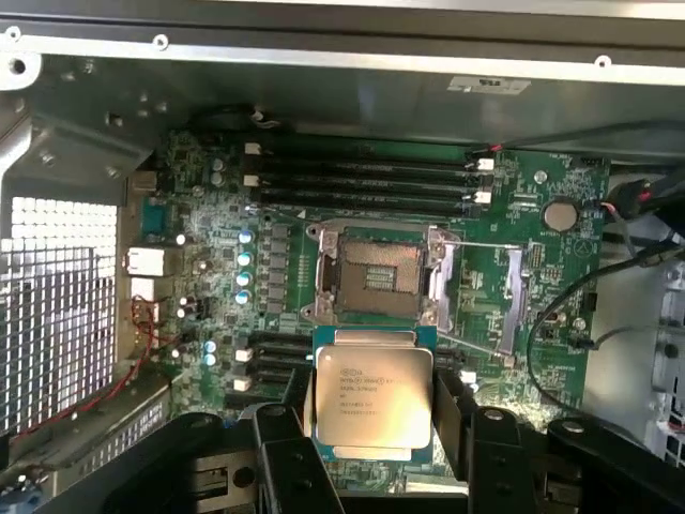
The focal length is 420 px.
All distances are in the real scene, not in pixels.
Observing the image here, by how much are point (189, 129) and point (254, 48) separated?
6.77 inches

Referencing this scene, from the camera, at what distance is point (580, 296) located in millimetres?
282

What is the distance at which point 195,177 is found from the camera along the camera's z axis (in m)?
0.295

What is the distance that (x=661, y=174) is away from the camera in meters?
0.288

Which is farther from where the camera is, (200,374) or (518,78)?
(200,374)

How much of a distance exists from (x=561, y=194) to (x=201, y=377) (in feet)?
0.921

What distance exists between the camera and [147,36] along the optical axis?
0.450 feet

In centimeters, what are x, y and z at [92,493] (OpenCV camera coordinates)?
(-4.5, 4.1, 7.4)

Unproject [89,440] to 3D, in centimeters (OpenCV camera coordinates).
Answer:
(-13.6, 9.6, 22.5)

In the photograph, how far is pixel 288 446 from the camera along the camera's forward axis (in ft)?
0.291

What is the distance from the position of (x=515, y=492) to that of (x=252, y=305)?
243mm

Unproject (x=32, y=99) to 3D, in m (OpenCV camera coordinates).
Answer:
(-0.115, -0.060, 0.155)

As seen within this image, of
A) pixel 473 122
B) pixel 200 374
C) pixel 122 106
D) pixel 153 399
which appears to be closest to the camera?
pixel 122 106

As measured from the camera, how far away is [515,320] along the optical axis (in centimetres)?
28.6

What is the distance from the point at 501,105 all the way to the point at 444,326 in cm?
15.0

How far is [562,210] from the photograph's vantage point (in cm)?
27.4

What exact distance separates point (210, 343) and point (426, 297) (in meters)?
0.153

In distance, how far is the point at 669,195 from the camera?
0.275 metres

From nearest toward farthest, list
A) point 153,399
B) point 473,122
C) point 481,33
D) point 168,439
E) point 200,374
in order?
point 168,439
point 481,33
point 473,122
point 153,399
point 200,374

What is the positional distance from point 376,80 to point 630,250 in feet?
0.626

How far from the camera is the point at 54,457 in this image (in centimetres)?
20.5

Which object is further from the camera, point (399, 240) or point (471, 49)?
point (399, 240)

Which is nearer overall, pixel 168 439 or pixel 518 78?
pixel 168 439
